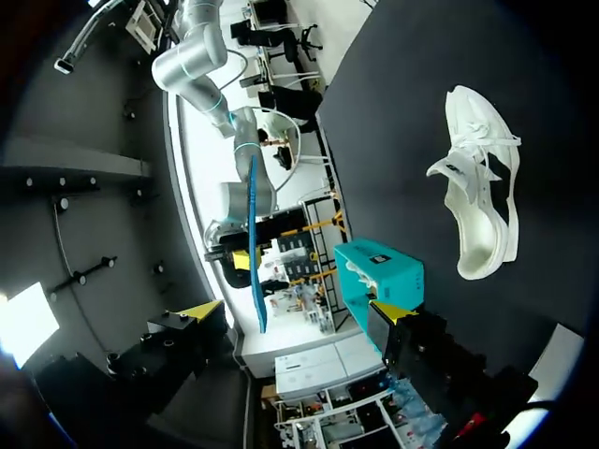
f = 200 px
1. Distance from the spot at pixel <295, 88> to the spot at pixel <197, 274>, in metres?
It comes to 3.710 m.
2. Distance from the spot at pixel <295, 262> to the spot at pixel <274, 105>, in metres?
It comes to 2.187 m.
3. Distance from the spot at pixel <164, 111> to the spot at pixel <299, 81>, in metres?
It comes to 2.458 m.
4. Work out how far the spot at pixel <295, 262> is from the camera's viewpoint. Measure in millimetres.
The spot at pixel <295, 262> sits about 2990 mm away.
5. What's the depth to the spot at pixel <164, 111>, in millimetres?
The camera is 2364 mm from the spot at pixel <164, 111>.
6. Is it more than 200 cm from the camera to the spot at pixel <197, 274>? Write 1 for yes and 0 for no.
1
